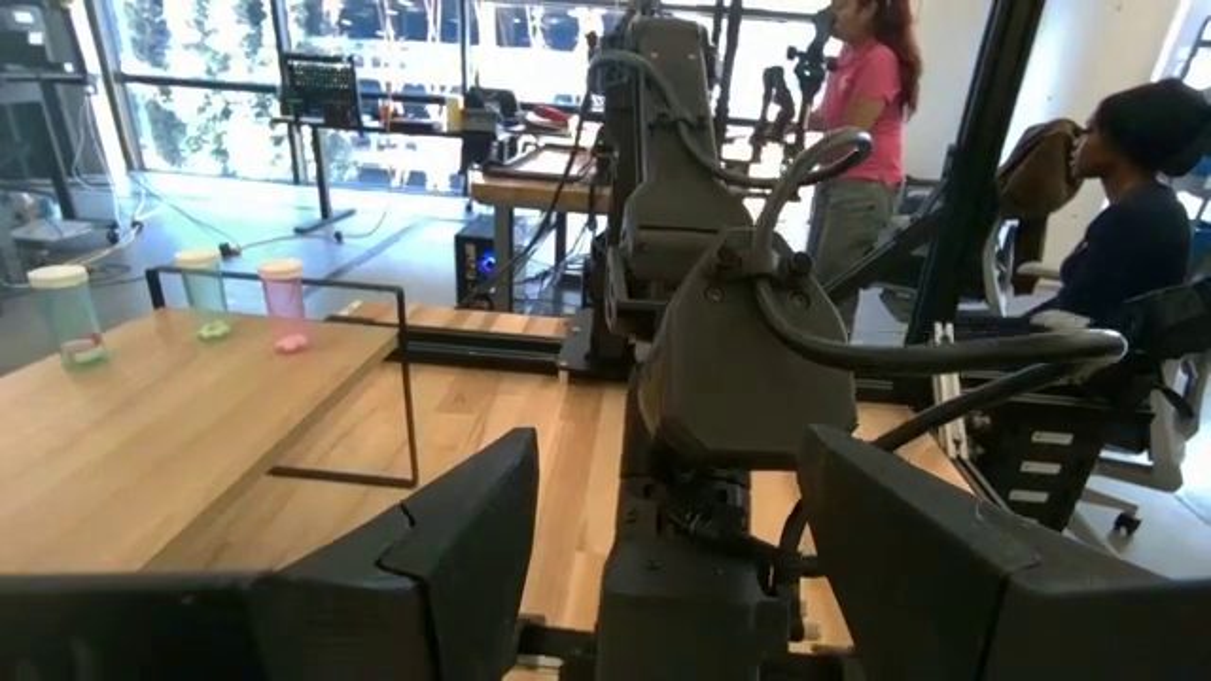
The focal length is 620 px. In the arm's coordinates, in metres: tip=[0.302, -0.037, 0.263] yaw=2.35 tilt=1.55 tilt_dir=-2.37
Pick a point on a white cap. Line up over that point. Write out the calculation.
White cap: at (61, 275)
Where the gripper would land: below the picture
Error right in the picture ≈ -0.339 m
Error up in the picture ≈ 0.262 m
Picture right, in the arm's axes = (cos(yaw), sin(yaw)) = (cos(2.35), sin(2.35)) = (-0.703, 0.711)
Picture up, in the arm's axes = (-sin(yaw), cos(yaw)) = (-0.711, -0.703)
Move = error right * picture right + error up * picture up = -0.339 * (-0.703, 0.711) + 0.262 * (-0.711, -0.703) = (0.052, -0.425) m
Target = tip + move = (0.302, -0.037) + (0.052, -0.425) = (0.354, -0.462) m
Distance to move = sqrt(0.052^2 + (-0.425)^2) = 0.428 m
Already lined up (within 0.02 m)? 0.428 >= 0.02, so no
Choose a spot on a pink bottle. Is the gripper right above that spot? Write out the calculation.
Pink bottle: at (279, 273)
Where the gripper would land: below the picture
Error right in the picture ≈ -0.229 m
Error up in the picture ≈ 0.303 m
Picture right, in the arm's axes = (cos(yaw), sin(yaw)) = (cos(2.35), sin(2.35)) = (-0.703, 0.711)
Picture up, in the arm's axes = (-sin(yaw), cos(yaw)) = (-0.711, -0.703)
Move = error right * picture right + error up * picture up = -0.229 * (-0.703, 0.711) + 0.303 * (-0.711, -0.703) = (-0.054, -0.376) m
Target = tip + move = (0.302, -0.037) + (-0.054, -0.376) = (0.248, -0.413) m
Distance to move = sqrt((-0.054)^2 + (-0.376)^2) = 0.380 m
Lined up (within 0.02 m)? 0.380 >= 0.02, so no
